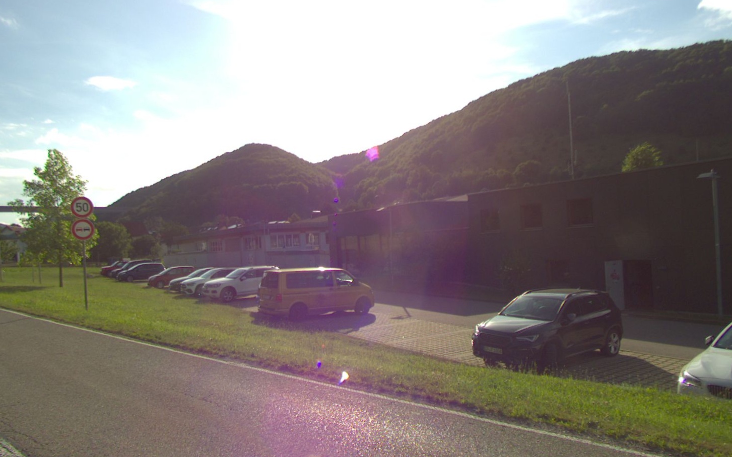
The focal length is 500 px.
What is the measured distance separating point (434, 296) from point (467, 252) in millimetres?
3577

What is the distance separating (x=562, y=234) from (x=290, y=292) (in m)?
13.6

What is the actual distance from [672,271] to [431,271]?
11173 mm

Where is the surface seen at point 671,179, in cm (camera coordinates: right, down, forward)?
(1198, -187, 2087)

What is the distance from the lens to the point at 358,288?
66.7ft

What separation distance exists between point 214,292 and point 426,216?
13.8m

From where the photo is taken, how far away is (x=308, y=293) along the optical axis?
746 inches

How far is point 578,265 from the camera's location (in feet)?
78.4

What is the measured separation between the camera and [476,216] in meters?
28.5

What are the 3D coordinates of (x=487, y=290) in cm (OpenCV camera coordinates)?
(661, 330, 2811)

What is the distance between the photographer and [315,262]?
161 ft

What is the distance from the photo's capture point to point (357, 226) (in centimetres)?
3724

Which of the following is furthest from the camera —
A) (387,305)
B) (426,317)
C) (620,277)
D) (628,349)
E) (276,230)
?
(276,230)

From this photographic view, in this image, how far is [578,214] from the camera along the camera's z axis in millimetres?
28573

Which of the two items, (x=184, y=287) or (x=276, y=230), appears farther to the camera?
(x=276, y=230)

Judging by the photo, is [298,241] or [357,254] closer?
[357,254]

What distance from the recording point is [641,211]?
856 inches

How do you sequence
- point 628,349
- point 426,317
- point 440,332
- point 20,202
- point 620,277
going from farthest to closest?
point 20,202 > point 620,277 > point 426,317 > point 440,332 > point 628,349

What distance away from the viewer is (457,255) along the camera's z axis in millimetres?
28489

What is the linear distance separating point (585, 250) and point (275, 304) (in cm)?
1441

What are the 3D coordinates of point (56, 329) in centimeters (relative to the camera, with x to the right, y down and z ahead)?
(-620, 196, 955)

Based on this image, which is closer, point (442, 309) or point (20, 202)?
point (442, 309)

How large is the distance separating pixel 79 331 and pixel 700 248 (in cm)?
2123
